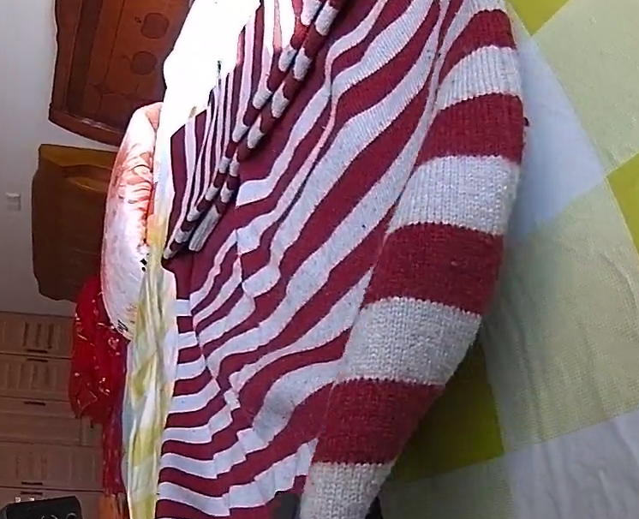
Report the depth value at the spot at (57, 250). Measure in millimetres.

3173 millimetres

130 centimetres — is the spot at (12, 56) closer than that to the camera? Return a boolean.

false

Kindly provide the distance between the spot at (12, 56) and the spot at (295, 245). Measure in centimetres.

234.9 centimetres

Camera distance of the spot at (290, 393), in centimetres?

24.0 centimetres

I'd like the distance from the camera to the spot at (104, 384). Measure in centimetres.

247.0 centimetres

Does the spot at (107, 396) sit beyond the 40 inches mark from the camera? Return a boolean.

true

